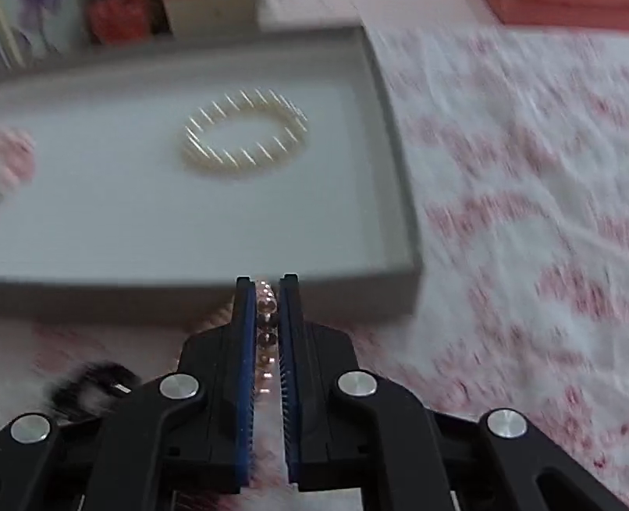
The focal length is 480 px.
What's the distance from my viewpoint to point (298,167)? In centimeters, please. Leave out the unit.
25.3

What's the distance from my viewpoint to point (592,359)? In centimeters, please. Leave out the unit.
17.0

What's the distance from my viewpoint to point (221,11)? In centimeters, please. Leave out the unit.
175.5

What's the distance from my viewpoint to point (90,292)? In centimeters, please. Leave out the unit.
17.2

What's the distance from my viewpoint to point (350,315)? In centimeters, please. Leave out the unit.
18.5

What's the distance from my viewpoint to point (583,322)? In centimeters, please. Leave out the unit.
18.1

Depth estimate for point (179,239), please. In centimeters, please. Leave out the unit.
22.6

